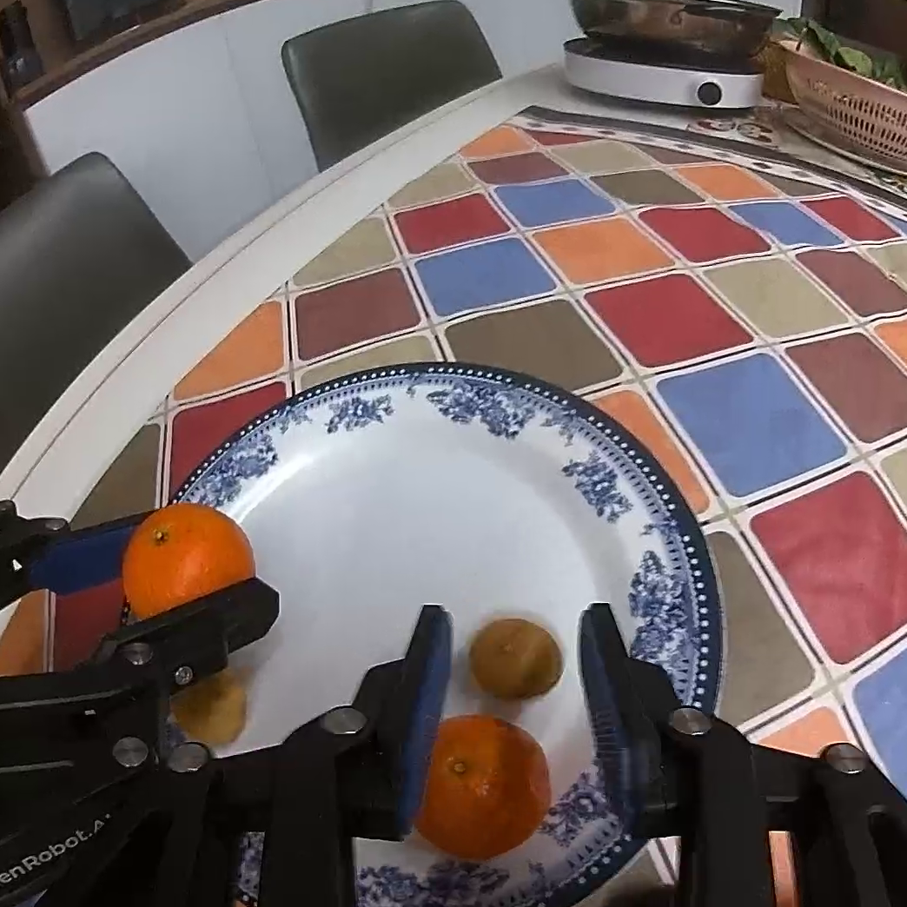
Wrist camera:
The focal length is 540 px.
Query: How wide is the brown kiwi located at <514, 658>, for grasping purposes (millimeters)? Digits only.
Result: 27
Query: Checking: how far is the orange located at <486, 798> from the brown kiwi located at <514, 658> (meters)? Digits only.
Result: 0.043
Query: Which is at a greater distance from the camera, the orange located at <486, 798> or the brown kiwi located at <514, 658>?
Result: brown kiwi
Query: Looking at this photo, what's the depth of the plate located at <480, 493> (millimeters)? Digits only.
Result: 199
